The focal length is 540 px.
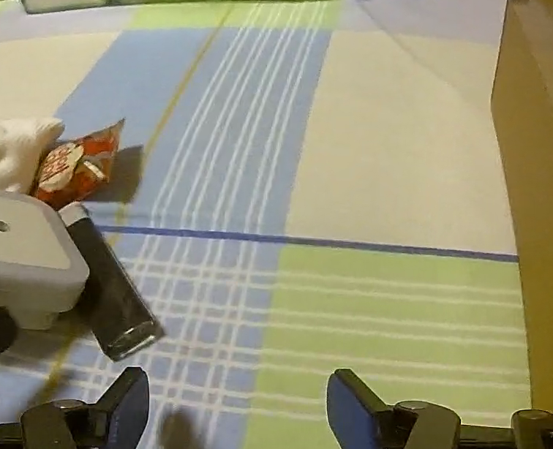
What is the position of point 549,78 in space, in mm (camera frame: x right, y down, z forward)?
(95, -51, 168)

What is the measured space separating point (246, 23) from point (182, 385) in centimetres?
25.0

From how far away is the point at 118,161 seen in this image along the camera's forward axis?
0.26m

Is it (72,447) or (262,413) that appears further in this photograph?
(262,413)

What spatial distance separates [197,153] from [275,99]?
0.180 feet

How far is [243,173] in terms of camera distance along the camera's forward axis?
0.25m

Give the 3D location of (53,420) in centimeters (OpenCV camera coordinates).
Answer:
(-3.8, 3.4, 8.5)

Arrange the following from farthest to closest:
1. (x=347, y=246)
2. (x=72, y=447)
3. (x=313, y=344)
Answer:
(x=347, y=246) > (x=313, y=344) > (x=72, y=447)

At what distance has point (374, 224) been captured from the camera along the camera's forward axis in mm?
227

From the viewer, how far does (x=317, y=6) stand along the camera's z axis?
35.8 cm

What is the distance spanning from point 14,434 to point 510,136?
226 millimetres

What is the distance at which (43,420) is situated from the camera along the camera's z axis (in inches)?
3.32

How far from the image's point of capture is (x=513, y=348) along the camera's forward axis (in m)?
0.18

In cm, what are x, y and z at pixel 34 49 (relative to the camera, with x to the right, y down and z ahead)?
(-17.3, -12.9, 35.4)

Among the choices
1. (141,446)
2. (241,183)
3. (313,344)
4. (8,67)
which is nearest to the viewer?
(141,446)

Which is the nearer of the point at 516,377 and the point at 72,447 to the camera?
the point at 72,447

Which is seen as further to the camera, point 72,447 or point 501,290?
point 501,290

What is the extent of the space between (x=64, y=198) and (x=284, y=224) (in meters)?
0.10

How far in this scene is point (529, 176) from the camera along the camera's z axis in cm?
19.5

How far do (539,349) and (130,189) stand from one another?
0.617 feet

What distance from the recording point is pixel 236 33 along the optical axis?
0.34 m

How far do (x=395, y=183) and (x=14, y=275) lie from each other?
163 mm

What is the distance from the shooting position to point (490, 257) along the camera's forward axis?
0.696 ft
